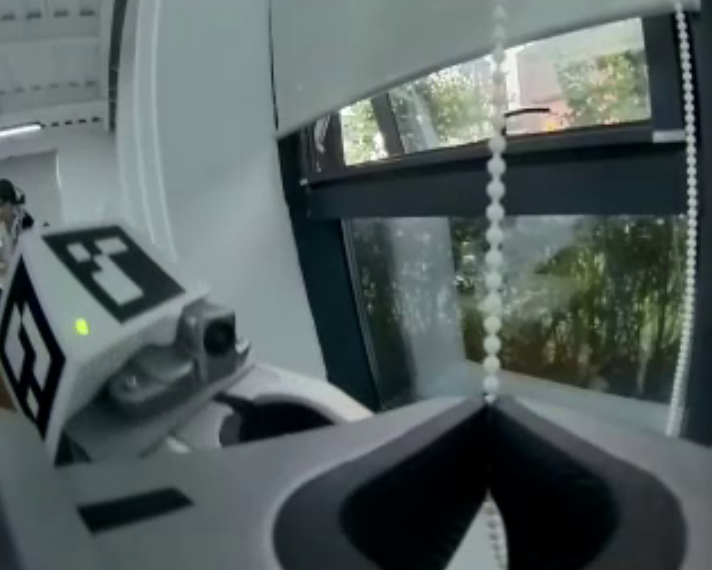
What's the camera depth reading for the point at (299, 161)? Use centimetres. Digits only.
74.7

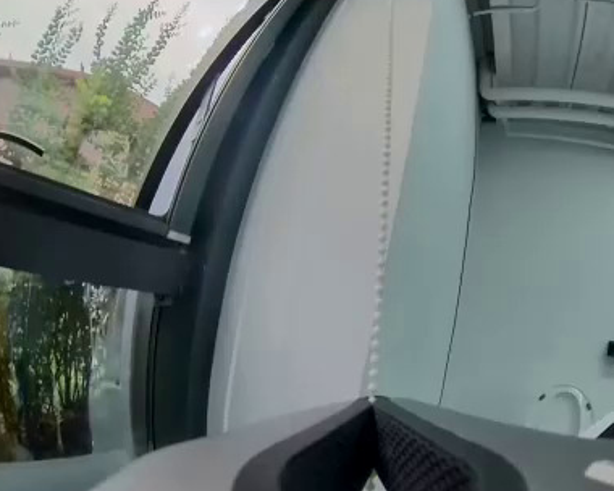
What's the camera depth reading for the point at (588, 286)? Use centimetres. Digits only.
82.0

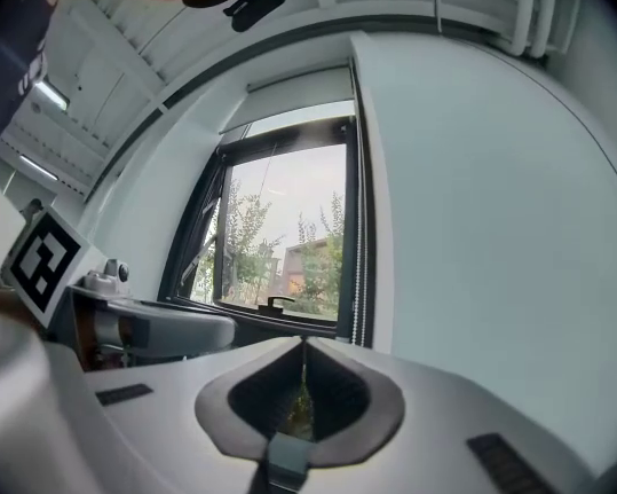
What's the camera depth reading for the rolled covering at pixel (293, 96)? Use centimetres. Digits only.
75.2

